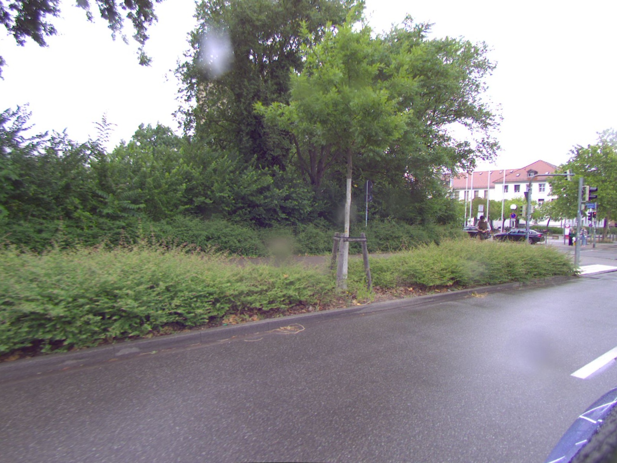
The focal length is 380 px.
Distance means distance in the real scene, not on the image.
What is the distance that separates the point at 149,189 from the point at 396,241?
1067cm

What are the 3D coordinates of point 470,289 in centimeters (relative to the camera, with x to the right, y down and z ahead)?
(362, 124, 884)

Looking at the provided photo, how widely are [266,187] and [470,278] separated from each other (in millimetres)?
8570

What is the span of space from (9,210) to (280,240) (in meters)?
7.80

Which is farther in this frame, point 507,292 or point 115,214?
point 115,214

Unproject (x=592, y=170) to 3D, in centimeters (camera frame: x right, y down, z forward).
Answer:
(3022, -632, 4287)

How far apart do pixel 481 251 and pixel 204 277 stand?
761 centimetres

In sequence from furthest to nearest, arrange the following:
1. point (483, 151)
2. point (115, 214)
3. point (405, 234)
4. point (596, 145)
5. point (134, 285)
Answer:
point (596, 145) → point (483, 151) → point (405, 234) → point (115, 214) → point (134, 285)

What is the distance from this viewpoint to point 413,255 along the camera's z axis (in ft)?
32.3

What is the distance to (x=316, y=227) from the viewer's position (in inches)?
646

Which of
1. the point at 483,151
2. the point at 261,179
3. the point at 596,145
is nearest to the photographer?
the point at 261,179

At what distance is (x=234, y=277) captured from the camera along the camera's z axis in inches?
229

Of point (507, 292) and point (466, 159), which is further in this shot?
point (466, 159)

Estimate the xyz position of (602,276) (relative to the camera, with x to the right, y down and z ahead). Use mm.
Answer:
(9464, 1399, 12998)

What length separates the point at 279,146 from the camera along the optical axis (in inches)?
562

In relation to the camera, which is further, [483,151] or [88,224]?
[483,151]

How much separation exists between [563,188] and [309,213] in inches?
1497

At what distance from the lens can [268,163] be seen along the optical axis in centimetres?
1671

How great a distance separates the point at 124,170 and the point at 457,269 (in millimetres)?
9373

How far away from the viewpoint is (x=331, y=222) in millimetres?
17252

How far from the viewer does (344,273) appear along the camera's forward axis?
24.4ft

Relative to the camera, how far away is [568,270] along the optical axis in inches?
507

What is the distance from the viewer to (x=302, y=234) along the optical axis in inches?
571
